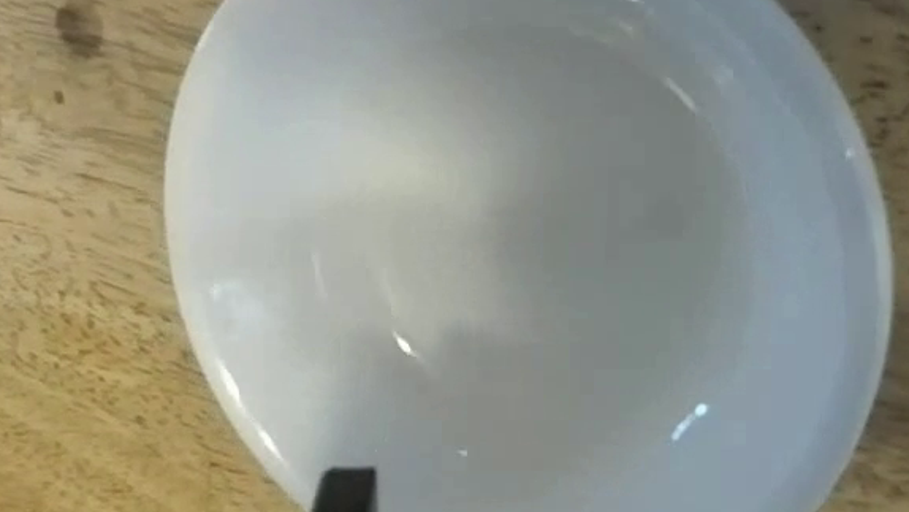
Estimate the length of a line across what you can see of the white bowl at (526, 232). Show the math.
Real size ≈ 14.3 cm
Edge pixels: (222, 6), (837, 478)
Size in the image = √((837 - 222)² + (478 - 6)²) = 775 px
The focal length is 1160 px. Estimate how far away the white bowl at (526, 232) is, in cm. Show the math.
Distance from the camera = focal length × real size / size in the image = 1160 × 14.3 / 775 = 21.4 cm
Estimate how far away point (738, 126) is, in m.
0.207
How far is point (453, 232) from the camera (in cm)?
24.2
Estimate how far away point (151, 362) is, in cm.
30.2
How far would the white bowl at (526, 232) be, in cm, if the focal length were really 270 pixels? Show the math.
Distance from the camera = focal length × real size / size in the image = 270 × 14.3 / 775 = 5.0 cm
